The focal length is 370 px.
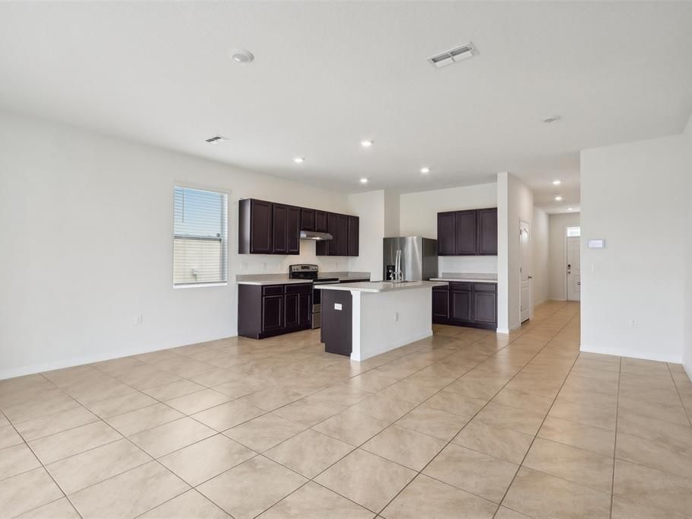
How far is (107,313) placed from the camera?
473 cm

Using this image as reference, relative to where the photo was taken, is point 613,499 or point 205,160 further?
point 205,160

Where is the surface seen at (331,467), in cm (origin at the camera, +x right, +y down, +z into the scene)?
(-9, 127, 228)

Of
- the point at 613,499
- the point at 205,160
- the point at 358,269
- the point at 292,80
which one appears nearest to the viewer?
the point at 613,499

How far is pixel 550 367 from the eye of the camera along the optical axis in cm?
437

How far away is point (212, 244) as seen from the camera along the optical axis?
234 inches

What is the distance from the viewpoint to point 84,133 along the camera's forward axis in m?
4.55

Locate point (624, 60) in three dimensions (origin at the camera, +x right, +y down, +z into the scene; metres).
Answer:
(2.15, -1.53, 2.85)

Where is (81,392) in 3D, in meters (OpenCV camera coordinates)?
(-2.52, 1.27, 3.61)

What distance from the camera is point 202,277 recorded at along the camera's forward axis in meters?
5.83

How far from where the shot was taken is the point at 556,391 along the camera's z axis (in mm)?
3583

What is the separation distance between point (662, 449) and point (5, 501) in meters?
3.95

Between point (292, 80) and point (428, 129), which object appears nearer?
point (292, 80)

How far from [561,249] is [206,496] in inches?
502

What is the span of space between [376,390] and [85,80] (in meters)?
3.82

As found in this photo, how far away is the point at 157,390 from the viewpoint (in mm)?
3644

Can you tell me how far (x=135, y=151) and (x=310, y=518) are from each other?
4916 millimetres

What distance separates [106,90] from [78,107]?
67cm

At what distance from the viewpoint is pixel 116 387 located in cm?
373

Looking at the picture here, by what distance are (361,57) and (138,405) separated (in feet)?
11.3

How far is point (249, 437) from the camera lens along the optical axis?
105 inches

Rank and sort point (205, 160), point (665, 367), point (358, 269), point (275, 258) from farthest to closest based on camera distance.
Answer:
point (358, 269)
point (275, 258)
point (205, 160)
point (665, 367)

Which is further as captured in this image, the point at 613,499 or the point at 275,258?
the point at 275,258
